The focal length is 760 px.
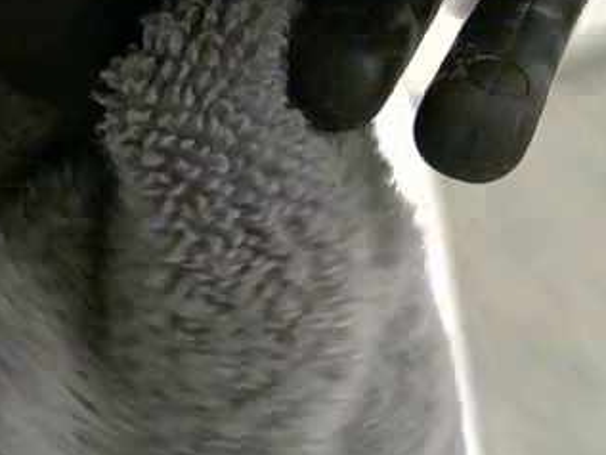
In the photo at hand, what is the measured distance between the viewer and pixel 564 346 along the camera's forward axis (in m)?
0.693

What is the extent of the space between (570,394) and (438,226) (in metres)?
0.214

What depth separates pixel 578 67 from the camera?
841mm

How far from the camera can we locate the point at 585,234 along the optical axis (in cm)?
73.9

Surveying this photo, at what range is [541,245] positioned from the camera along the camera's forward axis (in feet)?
2.472

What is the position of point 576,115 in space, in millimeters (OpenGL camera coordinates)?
(285, 118, -810)

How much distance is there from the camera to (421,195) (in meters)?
0.780

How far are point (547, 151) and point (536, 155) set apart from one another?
1.2cm

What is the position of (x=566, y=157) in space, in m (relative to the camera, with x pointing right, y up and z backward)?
(0.268, 0.072, -0.791)

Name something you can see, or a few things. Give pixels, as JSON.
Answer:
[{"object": "towel", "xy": [129, 377]}]

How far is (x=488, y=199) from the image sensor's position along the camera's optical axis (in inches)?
31.90

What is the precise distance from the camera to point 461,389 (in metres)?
0.714

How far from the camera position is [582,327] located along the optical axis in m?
0.695
